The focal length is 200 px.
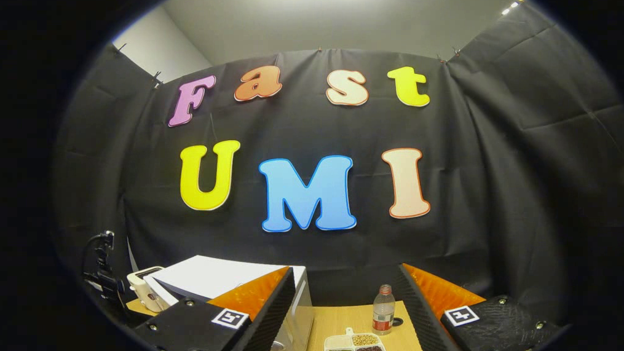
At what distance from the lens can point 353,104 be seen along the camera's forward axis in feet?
2.505

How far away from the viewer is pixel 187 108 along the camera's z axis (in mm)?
819

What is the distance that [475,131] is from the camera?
0.627m

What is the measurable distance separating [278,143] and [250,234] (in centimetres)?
40.8

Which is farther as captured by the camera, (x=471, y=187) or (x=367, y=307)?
(x=471, y=187)

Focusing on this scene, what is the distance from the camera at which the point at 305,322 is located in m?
0.388

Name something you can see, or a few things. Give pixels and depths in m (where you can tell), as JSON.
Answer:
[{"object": "microwave", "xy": [219, 278], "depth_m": 0.408}, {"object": "clear plastic bottle", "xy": [383, 316]}]

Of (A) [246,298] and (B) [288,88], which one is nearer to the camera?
(A) [246,298]

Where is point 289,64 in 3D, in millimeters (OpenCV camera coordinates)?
(-136, -618, 821)

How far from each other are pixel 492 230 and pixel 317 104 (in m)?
0.919

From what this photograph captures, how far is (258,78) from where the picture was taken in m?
0.813

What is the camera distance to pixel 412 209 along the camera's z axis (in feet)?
2.175

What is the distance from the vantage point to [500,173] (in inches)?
18.87

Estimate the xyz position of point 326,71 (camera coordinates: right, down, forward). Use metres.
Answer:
(0.048, -0.553, 0.804)

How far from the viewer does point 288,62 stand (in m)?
0.825

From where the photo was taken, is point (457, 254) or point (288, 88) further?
point (288, 88)

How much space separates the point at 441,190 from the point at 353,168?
0.373 metres

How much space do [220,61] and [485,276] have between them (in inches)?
118.17
